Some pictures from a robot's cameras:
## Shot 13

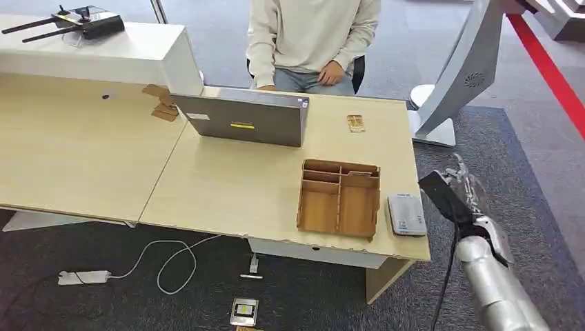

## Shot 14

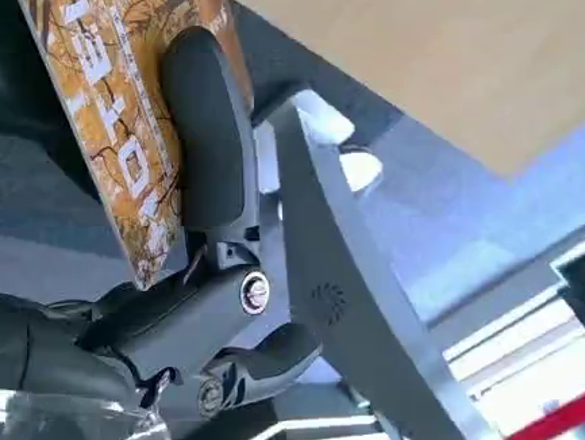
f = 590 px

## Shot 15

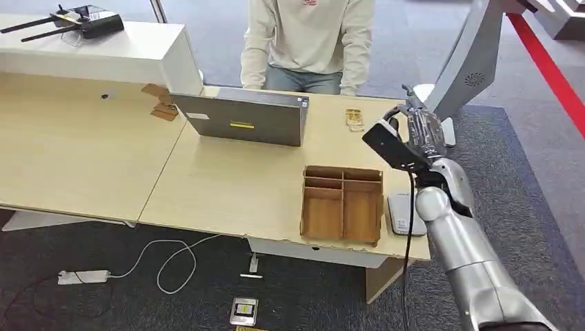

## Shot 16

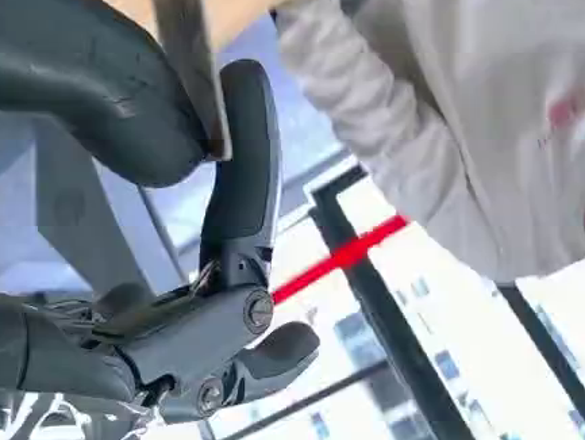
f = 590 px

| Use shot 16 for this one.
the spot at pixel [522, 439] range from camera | 316 centimetres |
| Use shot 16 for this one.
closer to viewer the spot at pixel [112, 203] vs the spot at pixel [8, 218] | the spot at pixel [112, 203] |
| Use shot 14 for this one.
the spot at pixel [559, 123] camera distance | 53 centimetres |
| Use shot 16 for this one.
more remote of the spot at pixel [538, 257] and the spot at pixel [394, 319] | the spot at pixel [394, 319] |
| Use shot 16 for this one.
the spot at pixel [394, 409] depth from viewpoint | 347 centimetres |
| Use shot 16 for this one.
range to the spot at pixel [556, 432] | 310 centimetres |
